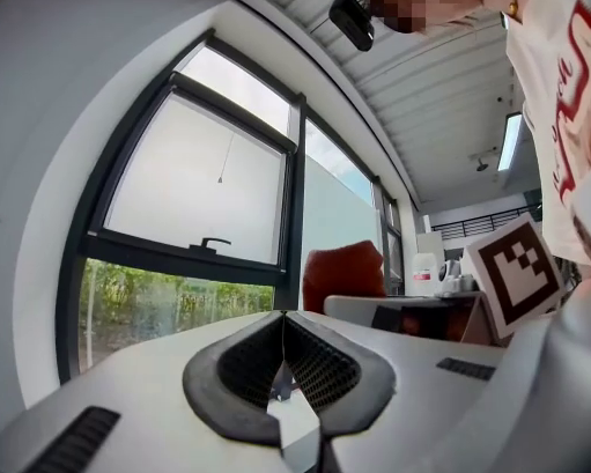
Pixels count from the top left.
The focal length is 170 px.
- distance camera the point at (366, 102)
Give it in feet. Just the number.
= 4.9
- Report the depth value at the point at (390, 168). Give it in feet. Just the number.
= 7.6
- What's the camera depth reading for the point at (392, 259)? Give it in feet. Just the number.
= 8.6
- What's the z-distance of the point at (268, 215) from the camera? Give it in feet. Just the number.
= 3.2
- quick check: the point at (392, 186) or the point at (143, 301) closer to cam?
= point at (143, 301)
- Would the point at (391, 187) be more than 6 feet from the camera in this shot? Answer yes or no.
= Yes.
